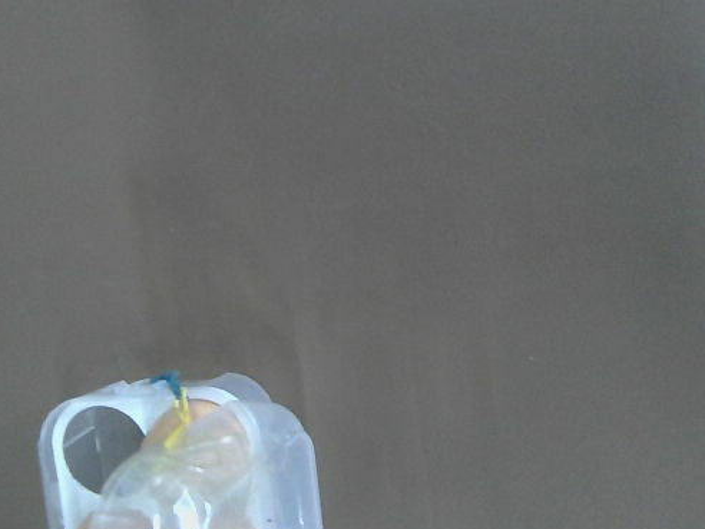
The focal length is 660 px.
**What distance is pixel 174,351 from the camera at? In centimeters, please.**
31.9

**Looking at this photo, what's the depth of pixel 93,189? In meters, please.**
0.319

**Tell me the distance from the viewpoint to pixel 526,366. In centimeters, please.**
29.3

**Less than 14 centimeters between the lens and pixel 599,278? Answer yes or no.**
No.

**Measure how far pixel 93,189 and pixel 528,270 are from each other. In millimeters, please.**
208

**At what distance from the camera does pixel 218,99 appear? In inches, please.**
12.0

